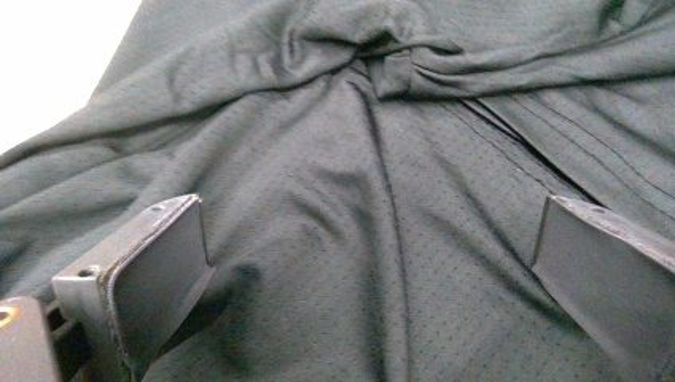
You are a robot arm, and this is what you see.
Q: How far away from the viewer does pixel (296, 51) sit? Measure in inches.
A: 4.5
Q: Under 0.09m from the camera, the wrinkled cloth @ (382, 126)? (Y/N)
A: N
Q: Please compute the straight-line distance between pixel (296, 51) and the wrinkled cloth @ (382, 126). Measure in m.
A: 0.038
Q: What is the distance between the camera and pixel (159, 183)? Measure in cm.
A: 9.1
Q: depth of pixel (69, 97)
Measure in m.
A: 0.125
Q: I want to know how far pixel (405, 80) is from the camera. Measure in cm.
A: 11.1
